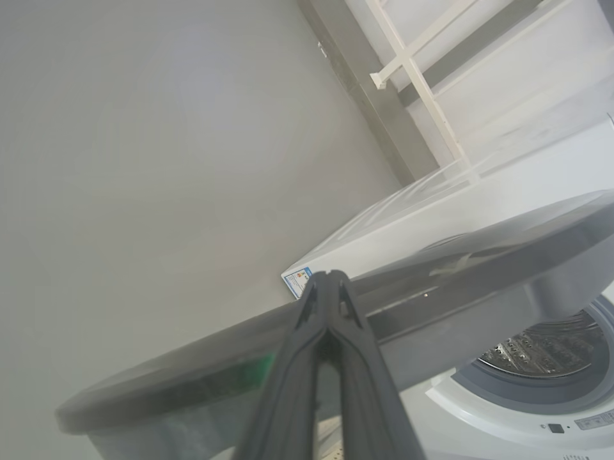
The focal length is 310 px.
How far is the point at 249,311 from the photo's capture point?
70.4 cm

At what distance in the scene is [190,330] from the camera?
62.6 centimetres

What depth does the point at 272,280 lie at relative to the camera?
0.743 metres

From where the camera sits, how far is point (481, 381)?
1.916 feet

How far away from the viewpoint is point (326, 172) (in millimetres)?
926

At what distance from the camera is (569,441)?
1.707ft

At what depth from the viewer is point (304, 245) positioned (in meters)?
0.814

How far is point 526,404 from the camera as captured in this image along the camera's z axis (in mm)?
536

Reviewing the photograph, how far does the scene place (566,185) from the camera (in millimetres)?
313
